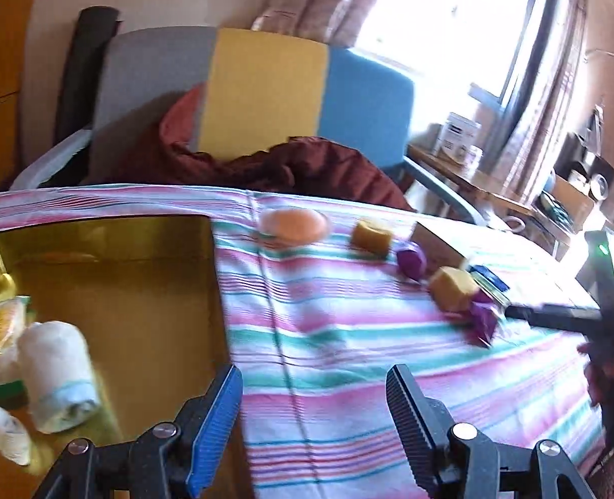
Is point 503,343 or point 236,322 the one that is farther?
point 503,343

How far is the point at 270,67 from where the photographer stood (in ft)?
2.897

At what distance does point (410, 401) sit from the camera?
0.278ft

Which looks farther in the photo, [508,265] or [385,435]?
[508,265]

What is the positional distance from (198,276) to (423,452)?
0.893ft

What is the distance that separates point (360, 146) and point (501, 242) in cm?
60.8

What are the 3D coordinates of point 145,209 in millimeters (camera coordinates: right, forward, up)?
(-221, 384, 61)

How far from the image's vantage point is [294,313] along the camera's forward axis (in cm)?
29.2

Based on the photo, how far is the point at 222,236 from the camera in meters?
0.367

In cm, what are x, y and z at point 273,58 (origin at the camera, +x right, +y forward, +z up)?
(-11.0, 87.6, 63.3)

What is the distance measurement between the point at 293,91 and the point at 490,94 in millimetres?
1306

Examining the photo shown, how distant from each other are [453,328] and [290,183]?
1.594 ft

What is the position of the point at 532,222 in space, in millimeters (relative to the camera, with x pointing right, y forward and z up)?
(1441, 1614, 222)

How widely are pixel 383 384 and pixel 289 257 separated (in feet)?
0.616

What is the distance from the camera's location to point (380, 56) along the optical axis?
1228mm

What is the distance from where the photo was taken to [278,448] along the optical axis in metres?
0.170

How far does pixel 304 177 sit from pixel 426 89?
42.44 inches

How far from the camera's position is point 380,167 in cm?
112.6

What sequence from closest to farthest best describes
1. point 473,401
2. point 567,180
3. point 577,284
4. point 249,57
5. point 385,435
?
point 385,435 → point 473,401 → point 577,284 → point 249,57 → point 567,180

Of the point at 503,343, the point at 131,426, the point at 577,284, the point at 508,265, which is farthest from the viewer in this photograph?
the point at 577,284

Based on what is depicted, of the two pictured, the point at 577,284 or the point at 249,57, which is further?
the point at 249,57

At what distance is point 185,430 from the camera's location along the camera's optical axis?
0.232ft

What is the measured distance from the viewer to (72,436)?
0.132 m
